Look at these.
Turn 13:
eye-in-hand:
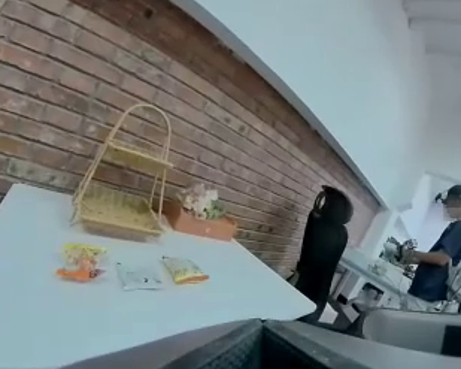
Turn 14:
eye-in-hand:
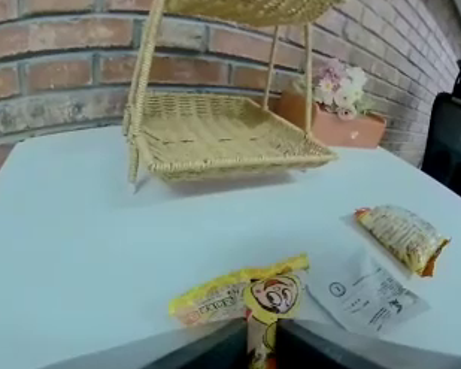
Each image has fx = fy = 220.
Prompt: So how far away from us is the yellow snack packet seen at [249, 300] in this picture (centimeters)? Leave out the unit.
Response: 10

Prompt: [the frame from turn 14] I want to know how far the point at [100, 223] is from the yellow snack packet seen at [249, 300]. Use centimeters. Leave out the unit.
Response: 15

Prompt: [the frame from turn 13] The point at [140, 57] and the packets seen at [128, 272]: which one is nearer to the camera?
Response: packets seen at [128, 272]

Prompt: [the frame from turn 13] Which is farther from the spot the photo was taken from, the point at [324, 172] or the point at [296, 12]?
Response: point at [324, 172]

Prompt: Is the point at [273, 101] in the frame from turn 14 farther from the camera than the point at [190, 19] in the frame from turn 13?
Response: no

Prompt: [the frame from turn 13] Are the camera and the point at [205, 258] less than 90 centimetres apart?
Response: yes

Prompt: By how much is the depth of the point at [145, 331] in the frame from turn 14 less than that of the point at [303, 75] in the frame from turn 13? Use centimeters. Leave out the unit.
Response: 77

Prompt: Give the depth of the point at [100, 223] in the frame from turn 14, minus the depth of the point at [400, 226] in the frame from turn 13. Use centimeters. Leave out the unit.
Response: -256

